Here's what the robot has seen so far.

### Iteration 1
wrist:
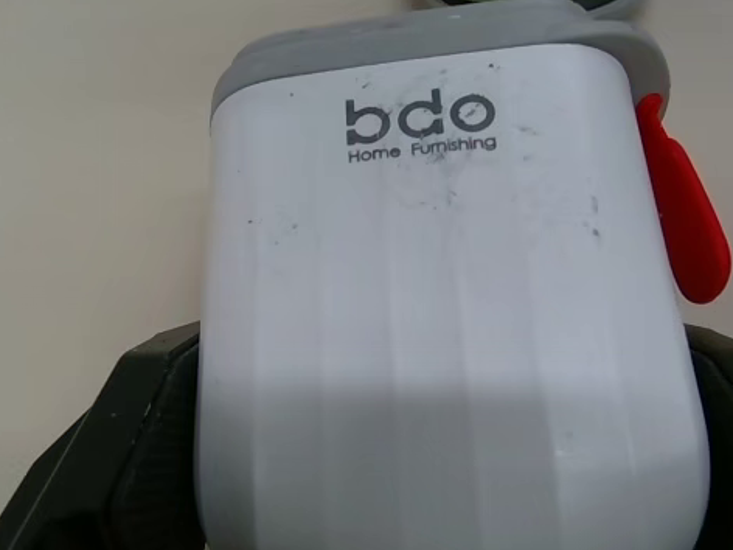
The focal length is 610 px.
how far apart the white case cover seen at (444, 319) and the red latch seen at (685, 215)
4.6 centimeters

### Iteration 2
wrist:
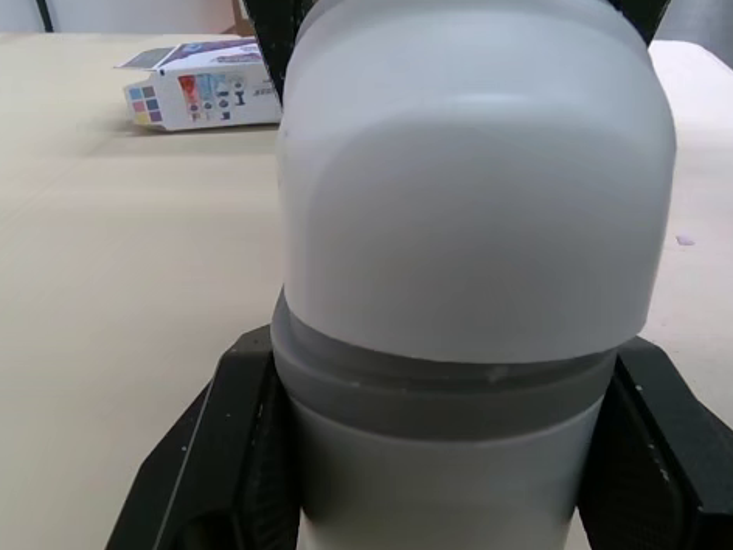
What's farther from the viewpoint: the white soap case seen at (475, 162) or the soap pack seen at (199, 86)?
the soap pack
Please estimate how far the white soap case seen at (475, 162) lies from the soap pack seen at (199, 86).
33.0 centimeters
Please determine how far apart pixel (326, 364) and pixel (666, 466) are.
3.7 centimeters
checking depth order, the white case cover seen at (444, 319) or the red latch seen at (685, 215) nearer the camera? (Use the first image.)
the white case cover
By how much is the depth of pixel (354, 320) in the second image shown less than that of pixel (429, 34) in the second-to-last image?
2.5 centimeters
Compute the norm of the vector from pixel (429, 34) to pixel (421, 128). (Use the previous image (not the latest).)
1.6 centimeters
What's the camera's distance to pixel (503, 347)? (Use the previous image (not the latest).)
6.5 centimeters
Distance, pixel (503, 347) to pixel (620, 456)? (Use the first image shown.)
1.6 centimeters
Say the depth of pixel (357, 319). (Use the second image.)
6.0 centimeters
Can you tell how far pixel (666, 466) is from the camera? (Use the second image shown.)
6.1 centimeters
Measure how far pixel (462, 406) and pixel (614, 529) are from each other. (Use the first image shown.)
2.0 centimeters
